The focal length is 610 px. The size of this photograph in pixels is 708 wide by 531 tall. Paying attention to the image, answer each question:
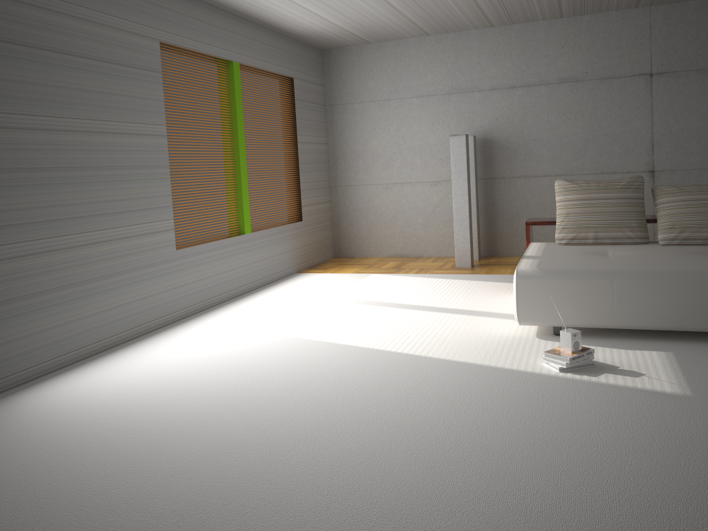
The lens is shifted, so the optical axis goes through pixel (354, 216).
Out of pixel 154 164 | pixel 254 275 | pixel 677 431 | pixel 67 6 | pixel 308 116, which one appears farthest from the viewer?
pixel 308 116

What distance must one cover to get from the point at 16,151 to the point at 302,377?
2.47 m

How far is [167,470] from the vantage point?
280cm

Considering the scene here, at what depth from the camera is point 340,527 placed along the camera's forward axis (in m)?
2.28

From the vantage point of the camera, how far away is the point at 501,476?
2587 millimetres

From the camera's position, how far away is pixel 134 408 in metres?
3.60

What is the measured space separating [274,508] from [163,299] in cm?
345

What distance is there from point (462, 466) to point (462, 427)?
402 mm

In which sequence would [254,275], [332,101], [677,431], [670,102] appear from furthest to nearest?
1. [332,101]
2. [670,102]
3. [254,275]
4. [677,431]

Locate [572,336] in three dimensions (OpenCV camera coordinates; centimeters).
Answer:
(138, 75, 384)

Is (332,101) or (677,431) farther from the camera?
(332,101)

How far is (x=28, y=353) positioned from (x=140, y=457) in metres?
1.74

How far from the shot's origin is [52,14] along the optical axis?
4.46m

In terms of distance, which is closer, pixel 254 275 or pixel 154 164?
pixel 154 164

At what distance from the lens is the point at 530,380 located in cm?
368

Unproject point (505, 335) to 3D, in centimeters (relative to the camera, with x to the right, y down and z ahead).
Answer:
(115, 91, 466)

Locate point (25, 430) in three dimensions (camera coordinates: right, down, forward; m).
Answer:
(-1.81, 1.18, 3.36)

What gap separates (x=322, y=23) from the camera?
7.56m

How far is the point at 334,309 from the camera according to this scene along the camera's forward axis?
231 inches

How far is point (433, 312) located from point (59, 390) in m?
3.08

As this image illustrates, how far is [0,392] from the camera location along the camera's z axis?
3986mm

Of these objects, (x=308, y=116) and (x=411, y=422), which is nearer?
(x=411, y=422)

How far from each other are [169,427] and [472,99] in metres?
6.44
